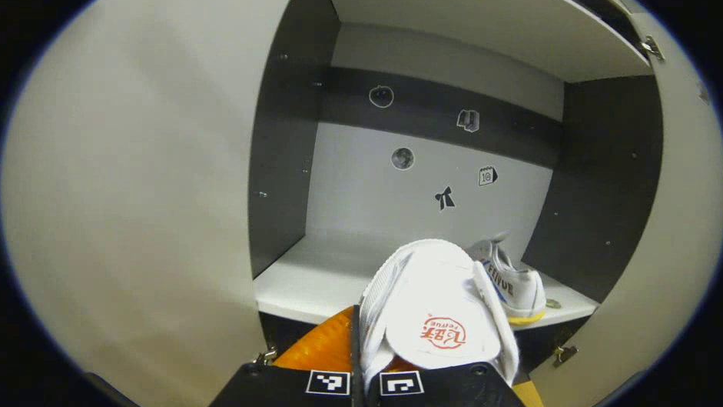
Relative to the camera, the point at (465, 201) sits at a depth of 42.6 centimeters.
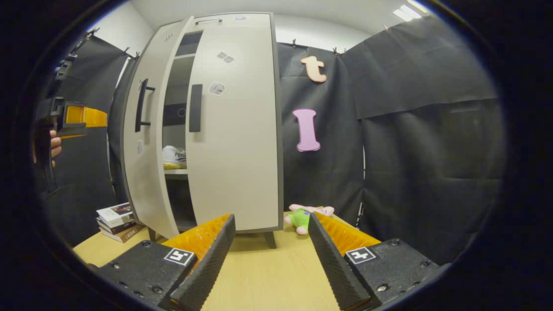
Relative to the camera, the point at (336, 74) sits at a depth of 103.1 centimeters.
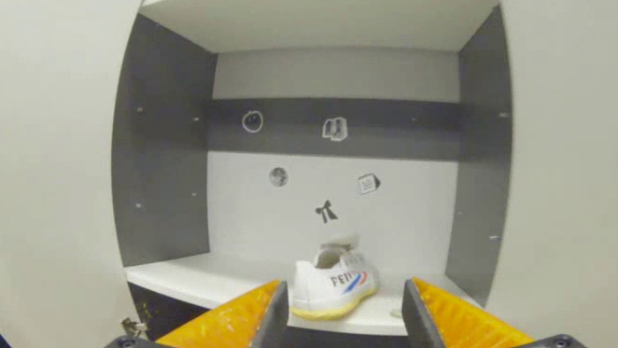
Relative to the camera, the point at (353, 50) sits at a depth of 51.7 centimeters.
